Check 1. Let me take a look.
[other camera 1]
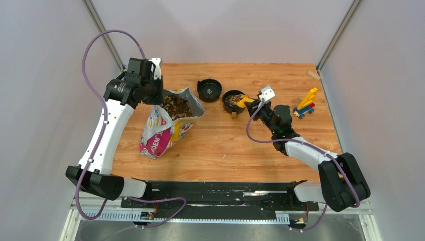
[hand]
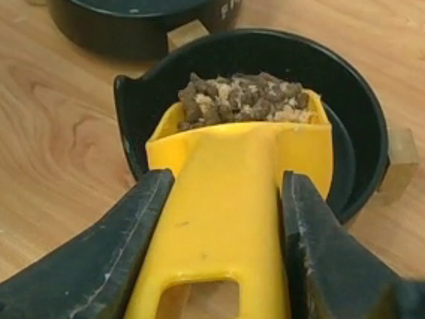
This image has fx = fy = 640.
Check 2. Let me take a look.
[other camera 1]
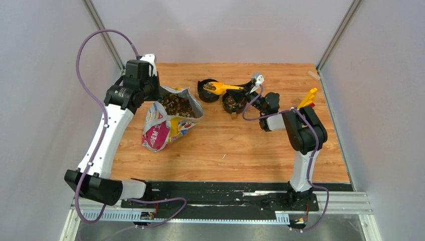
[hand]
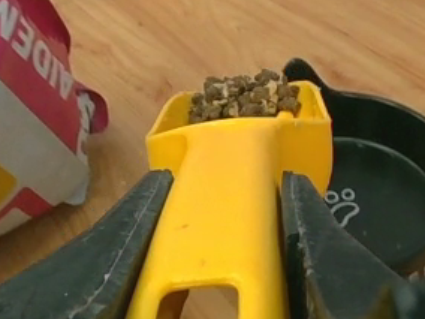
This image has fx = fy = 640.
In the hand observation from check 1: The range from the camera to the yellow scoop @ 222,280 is 93 millimeters.
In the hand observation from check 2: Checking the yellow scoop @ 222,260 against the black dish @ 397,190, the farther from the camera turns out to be the black dish.
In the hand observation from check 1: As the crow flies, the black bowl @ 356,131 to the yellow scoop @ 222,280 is 250 millimeters.
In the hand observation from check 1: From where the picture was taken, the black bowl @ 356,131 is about 330 millimeters away.
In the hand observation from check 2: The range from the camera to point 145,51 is 531 millimeters.
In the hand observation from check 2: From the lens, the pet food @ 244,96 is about 206 millimeters away.
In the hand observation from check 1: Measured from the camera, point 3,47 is 403 millimeters away.
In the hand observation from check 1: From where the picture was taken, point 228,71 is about 351 millimeters away.
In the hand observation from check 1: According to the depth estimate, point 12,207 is 346 millimeters from the camera.
